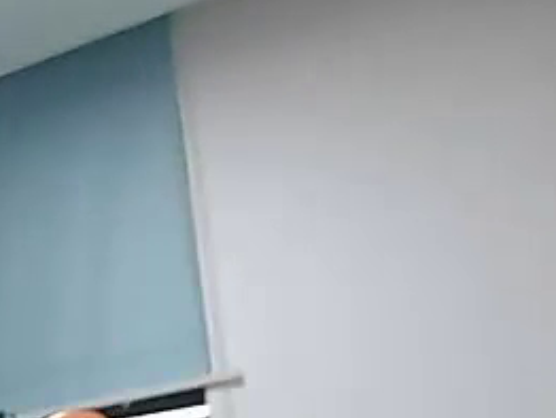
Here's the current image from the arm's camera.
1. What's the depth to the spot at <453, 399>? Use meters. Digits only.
1.91
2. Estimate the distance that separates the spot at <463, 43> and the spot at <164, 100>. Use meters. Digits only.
0.71
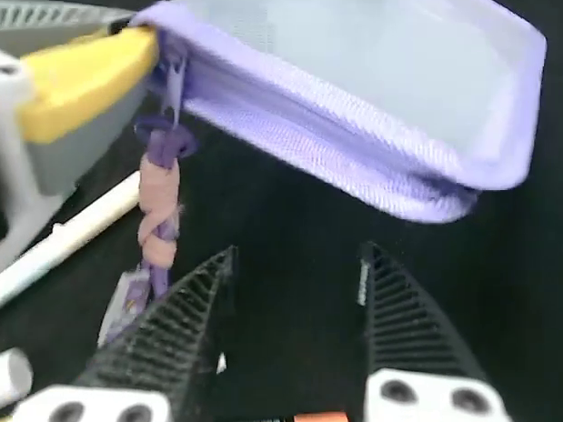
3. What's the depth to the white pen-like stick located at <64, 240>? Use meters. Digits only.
0.21
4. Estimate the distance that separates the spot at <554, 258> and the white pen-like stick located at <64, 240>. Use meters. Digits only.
0.26
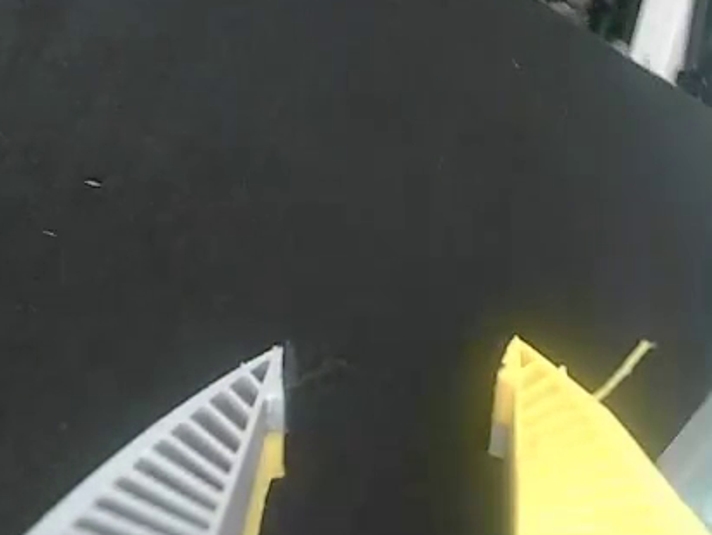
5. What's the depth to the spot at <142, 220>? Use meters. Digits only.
0.33
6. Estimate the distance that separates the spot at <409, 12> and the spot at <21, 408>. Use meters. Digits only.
0.25
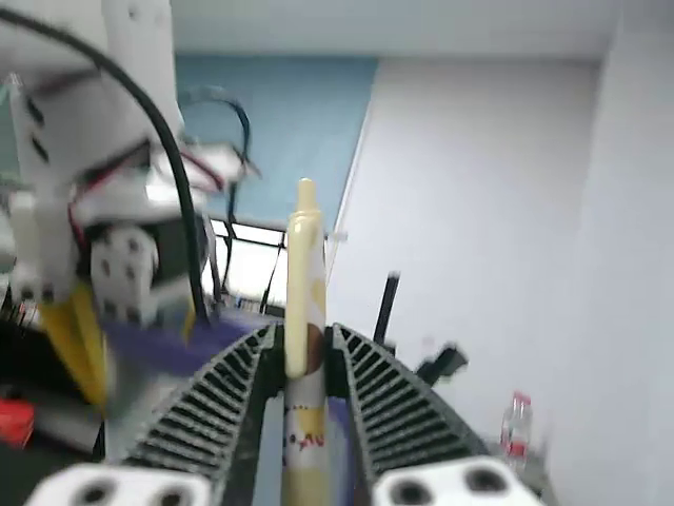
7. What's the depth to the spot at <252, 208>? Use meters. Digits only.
2.27
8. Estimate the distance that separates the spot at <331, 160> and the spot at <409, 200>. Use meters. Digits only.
0.43
